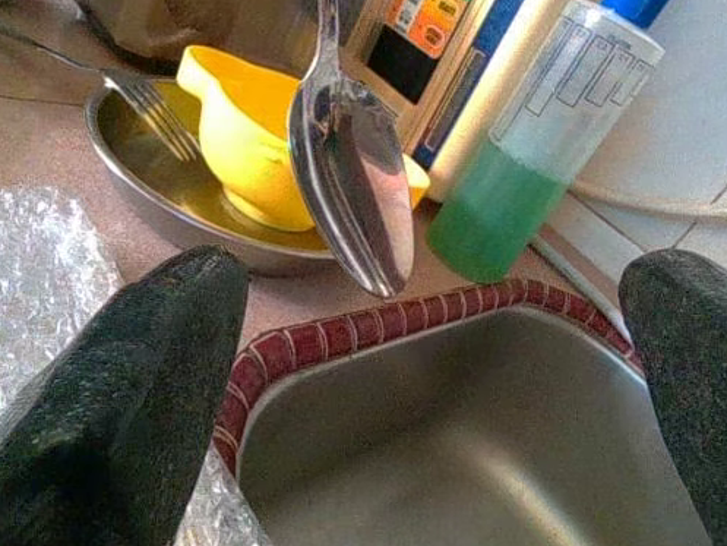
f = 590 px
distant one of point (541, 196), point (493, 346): Point (493, 346).
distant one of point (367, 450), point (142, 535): Point (367, 450).
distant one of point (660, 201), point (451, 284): Point (660, 201).
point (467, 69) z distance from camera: 35.5 cm.
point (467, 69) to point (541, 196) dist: 9.2 cm.
